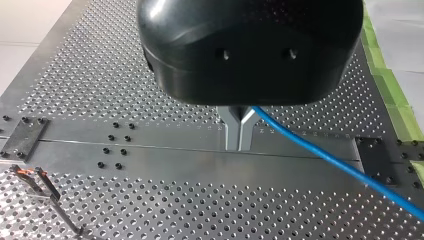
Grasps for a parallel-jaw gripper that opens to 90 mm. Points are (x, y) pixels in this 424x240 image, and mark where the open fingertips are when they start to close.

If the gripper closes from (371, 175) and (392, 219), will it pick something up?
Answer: Yes

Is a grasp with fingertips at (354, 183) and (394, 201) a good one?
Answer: No

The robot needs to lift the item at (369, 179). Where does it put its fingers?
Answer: [[369, 175], [379, 210]]

